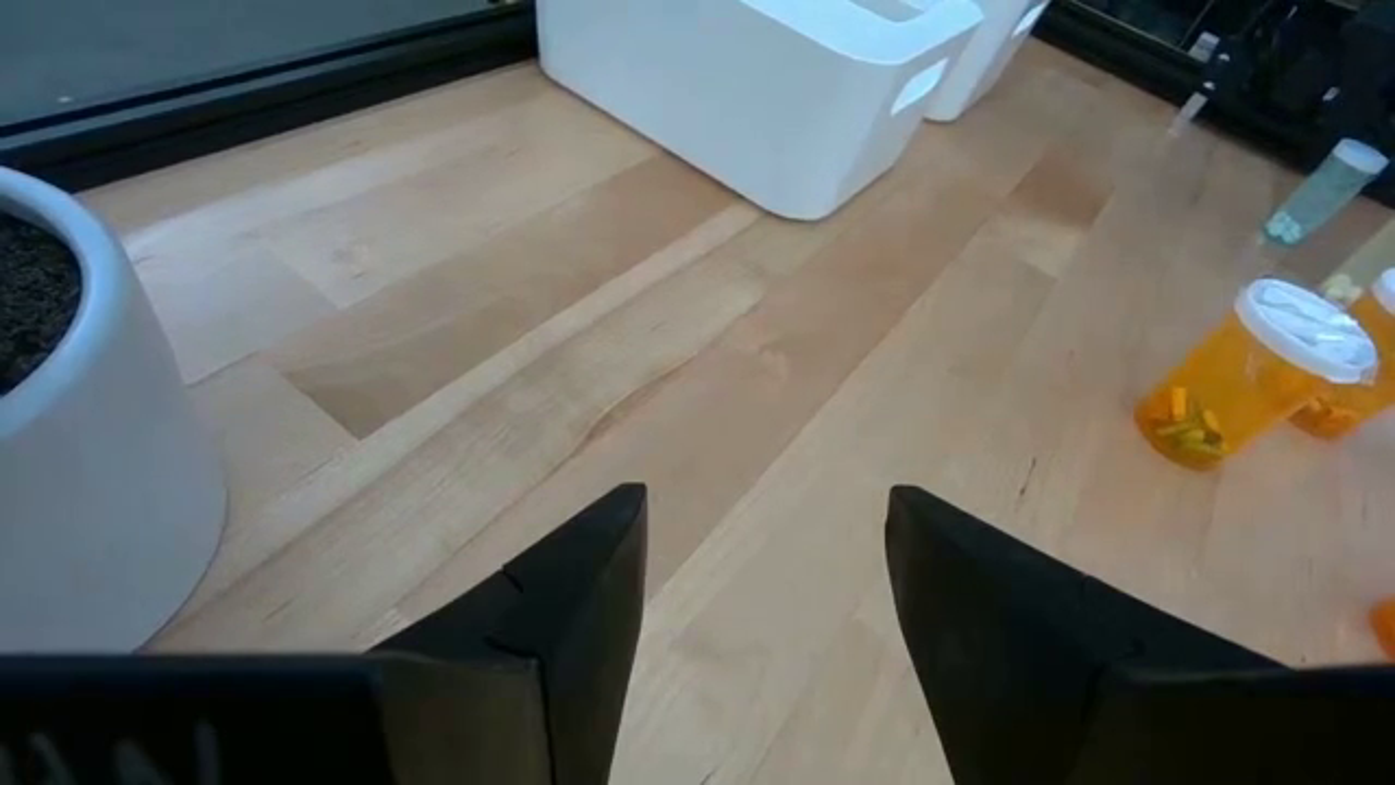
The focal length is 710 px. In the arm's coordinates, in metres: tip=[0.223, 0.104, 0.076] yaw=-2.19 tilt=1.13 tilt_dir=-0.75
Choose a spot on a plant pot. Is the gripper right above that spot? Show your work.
Plant pot: at (88, 437)
Where the gripper would land: (654, 715)
Offset right in the picture ≈ -0.113 m
Offset up in the picture ≈ 0.016 m
Picture right, in the arm's axes = (cos(yaw), sin(yaw)) = (cos(-2.19), sin(-2.19)) = (-0.580, -0.814)
Picture up, in the arm's axes = (-sin(yaw), cos(yaw)) = (0.814, -0.580)
Move = offset right · picture right + offset up · picture up = -0.113 · (-0.580, -0.814) + 0.016 · (0.814, -0.580) = (0.079, 0.083) m
Target = tip + move = (0.223, 0.104) + (0.079, 0.083) = (0.302, 0.187) m
Length of the move = √(0.079² + 0.083²) = 0.115 m
Lined up (within 0.02 m)? 0.115 ≥ 0.02, so no
